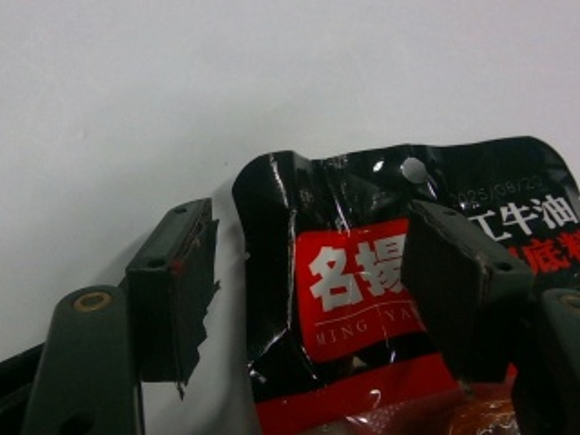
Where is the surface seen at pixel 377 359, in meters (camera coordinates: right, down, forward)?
(0.020, 0.033, 0.093)

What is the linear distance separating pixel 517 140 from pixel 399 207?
5.0 cm

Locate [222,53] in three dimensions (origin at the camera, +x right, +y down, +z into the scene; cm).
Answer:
(-2.4, -5.7, 13.5)

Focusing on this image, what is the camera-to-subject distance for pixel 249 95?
5.12 inches

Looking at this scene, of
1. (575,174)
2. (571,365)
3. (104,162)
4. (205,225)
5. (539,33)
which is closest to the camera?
(571,365)

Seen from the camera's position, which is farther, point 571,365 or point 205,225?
point 205,225

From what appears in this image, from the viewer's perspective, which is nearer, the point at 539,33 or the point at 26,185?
the point at 26,185

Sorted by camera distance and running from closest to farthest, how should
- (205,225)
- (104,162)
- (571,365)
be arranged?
(571,365) → (205,225) → (104,162)

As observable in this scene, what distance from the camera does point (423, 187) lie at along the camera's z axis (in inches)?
4.16

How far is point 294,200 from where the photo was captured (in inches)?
3.50

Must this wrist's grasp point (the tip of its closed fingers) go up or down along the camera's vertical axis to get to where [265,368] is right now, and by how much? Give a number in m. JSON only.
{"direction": "down", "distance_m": 0.029}

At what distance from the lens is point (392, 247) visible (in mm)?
99

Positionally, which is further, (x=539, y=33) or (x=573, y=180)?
(x=539, y=33)

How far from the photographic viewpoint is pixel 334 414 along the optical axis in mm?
90

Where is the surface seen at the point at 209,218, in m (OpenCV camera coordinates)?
(-0.019, 0.000, 0.091)

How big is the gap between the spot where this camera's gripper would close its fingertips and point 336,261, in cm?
1.7

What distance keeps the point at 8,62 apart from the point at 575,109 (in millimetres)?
200

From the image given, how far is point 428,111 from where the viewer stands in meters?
0.140

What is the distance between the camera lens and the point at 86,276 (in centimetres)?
10.0

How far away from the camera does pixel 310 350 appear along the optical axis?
0.302ft

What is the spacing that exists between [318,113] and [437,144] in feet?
0.137

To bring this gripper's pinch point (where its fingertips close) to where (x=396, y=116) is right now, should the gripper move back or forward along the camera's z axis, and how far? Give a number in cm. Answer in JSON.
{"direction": "forward", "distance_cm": 2.4}

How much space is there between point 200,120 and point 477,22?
12.1 centimetres

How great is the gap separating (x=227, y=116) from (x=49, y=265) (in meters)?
0.067

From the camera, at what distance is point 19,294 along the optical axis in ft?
0.313

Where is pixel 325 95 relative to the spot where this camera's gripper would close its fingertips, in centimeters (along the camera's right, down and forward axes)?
(0.7, -4.8, 2.2)

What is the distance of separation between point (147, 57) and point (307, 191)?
0.262 ft
